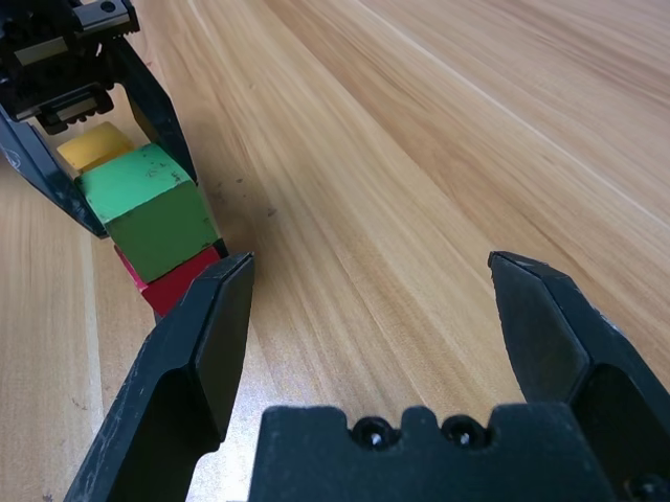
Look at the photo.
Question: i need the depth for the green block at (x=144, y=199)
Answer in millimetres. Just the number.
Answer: 169

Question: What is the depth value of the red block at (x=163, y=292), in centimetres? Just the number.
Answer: 20.0

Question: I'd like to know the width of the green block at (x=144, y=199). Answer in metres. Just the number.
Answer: 0.039

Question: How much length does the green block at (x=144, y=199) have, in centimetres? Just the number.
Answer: 5.7

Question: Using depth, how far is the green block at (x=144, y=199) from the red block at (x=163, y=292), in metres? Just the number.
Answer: 0.052

